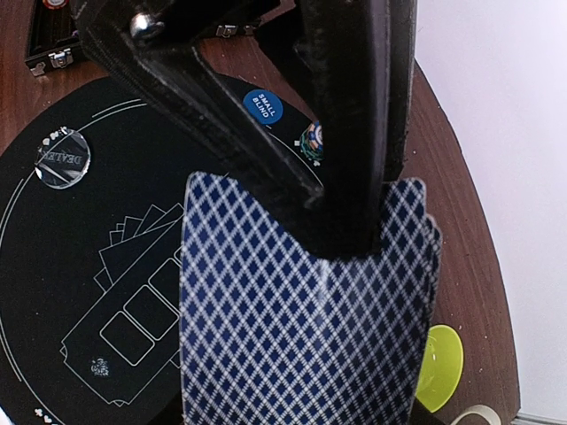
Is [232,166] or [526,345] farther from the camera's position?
[526,345]

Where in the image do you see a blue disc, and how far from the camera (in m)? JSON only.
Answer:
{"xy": [262, 104], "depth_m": 0.336}

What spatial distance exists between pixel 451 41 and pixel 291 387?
0.586m

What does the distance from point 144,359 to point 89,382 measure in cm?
6.4

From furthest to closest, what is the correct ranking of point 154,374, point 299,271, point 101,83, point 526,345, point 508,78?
point 526,345 > point 508,78 > point 101,83 > point 154,374 > point 299,271

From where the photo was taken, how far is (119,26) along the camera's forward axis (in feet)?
0.155

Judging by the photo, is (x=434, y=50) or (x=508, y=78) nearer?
(x=508, y=78)

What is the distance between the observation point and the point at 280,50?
0.345 feet

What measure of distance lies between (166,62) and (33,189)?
284mm

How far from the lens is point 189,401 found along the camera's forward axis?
0.201ft

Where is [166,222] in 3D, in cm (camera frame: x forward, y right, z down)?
(27.2, -11.5, 1.2)

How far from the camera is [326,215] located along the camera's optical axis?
65mm

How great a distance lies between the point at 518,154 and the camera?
39.0cm

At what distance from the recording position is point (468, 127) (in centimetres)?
45.9

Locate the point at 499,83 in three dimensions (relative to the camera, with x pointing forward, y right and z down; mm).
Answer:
(383, 351, -210)

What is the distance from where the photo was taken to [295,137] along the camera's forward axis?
0.345 meters

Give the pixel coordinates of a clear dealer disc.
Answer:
[63,156]

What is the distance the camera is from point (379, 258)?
60 mm

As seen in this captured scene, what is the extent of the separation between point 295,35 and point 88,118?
0.877 feet
